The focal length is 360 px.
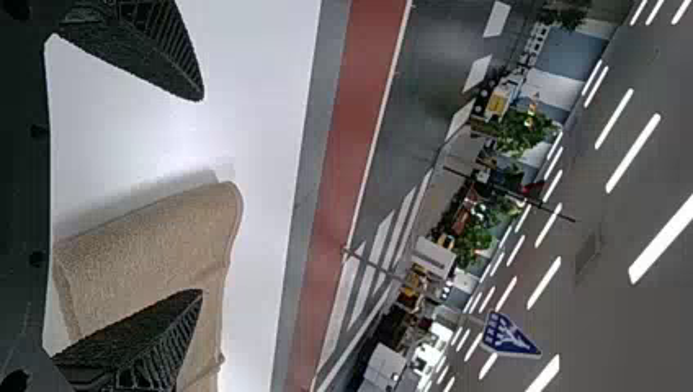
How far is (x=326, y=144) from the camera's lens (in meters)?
2.423

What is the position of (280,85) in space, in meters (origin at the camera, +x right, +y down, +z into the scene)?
(-0.080, -0.131, 0.425)

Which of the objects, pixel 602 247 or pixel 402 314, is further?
pixel 402 314

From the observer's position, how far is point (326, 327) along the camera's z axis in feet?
15.077

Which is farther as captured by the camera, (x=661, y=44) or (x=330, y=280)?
(x=661, y=44)

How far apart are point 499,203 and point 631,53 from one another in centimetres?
650.4

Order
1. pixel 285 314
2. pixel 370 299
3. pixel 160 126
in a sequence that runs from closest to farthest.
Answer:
1. pixel 160 126
2. pixel 285 314
3. pixel 370 299

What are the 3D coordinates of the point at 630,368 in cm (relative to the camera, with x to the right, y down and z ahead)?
(243.2, 149.4, 300.9)

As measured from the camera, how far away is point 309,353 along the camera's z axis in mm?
4405

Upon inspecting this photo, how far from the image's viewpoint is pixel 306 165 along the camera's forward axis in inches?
90.10

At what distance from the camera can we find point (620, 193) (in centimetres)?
500.3

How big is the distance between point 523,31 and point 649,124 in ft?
23.383

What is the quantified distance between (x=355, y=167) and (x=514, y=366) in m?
5.124

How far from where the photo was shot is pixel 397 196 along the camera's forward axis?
5.188m

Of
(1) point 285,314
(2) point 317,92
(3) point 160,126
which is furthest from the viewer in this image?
(1) point 285,314

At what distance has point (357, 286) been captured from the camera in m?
5.193

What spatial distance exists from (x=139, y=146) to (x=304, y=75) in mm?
226

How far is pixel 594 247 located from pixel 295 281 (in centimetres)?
439.0

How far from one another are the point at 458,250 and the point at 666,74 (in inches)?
243.16

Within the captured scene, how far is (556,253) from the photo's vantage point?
668.9cm

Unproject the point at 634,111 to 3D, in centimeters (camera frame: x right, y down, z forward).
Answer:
(499.9, -143.6, 607.3)

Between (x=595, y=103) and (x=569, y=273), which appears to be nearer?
(x=569, y=273)

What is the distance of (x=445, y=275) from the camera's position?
25.406 feet
